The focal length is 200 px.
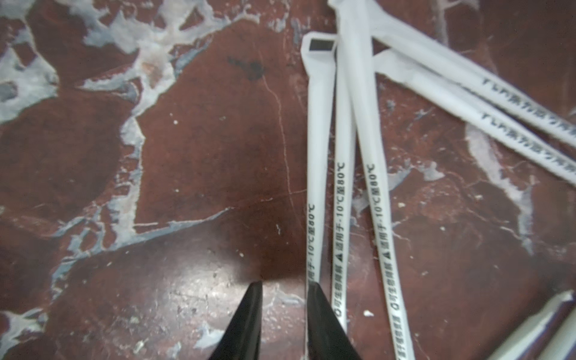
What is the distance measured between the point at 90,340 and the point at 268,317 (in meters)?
0.09

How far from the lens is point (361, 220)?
0.343 feet

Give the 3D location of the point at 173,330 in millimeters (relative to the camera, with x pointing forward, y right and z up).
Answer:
(106, -58, -75)

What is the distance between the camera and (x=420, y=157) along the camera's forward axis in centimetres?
10.2

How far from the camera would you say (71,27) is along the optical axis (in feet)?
0.27

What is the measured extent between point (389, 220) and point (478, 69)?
80 mm

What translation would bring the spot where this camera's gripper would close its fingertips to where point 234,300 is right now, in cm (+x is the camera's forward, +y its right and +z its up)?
(1.1, -2.6, -0.9)

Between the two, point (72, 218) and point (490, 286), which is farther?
point (490, 286)

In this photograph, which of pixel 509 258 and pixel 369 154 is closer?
pixel 369 154

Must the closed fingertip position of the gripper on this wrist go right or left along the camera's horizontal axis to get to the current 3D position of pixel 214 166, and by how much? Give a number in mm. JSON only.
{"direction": "left", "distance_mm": 33}

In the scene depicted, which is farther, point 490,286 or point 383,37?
point 490,286

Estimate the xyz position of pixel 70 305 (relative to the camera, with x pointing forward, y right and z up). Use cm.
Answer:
(10.0, -10.6, -6.0)

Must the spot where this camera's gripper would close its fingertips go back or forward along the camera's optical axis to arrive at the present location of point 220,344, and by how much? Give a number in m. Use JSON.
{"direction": "back", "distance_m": 0.034}

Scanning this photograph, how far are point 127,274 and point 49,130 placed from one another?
0.07m

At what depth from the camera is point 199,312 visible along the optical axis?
106mm

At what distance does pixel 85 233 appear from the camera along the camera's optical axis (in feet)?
0.31

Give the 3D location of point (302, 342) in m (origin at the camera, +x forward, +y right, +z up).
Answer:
(0.113, 0.011, -0.087)

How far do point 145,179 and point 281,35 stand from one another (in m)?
0.09

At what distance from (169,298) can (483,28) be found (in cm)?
19.8

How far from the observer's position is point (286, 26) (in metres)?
0.09

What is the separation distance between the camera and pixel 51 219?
0.307 ft

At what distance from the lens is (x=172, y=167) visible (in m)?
0.09

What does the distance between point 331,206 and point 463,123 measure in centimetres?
7.7

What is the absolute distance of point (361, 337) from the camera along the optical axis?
115mm

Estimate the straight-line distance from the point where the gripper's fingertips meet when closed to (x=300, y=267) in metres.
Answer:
0.01
